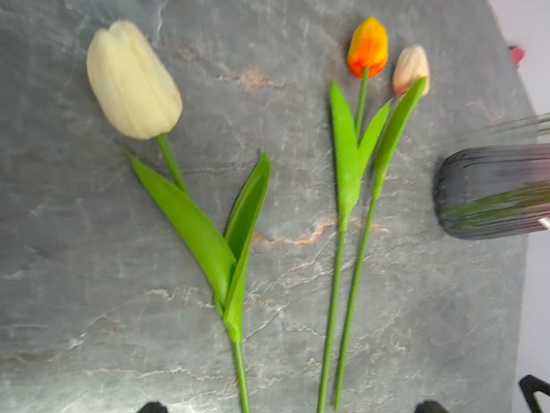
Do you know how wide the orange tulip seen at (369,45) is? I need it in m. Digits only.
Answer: 0.032
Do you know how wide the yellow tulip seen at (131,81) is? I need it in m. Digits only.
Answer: 0.033
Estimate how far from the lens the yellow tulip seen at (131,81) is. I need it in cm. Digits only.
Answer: 13.5
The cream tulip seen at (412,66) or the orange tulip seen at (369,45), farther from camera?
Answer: cream tulip
